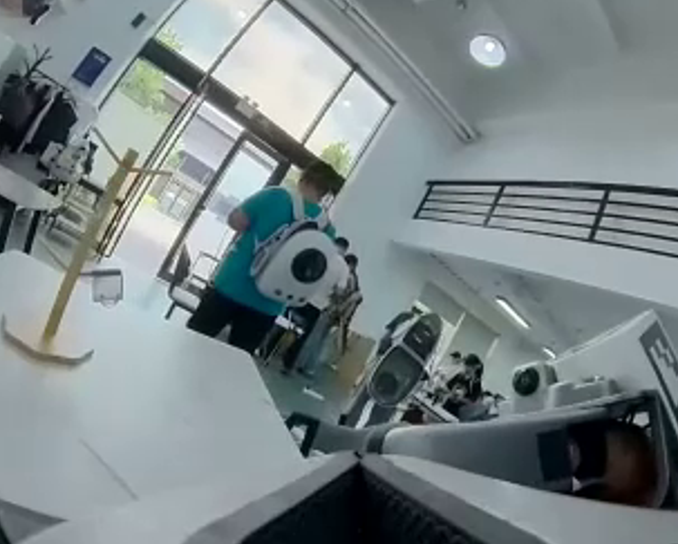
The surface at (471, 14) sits 4.1 m from the camera.
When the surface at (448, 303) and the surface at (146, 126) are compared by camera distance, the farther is the surface at (448, 303).
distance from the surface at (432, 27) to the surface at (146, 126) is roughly 4.5 m
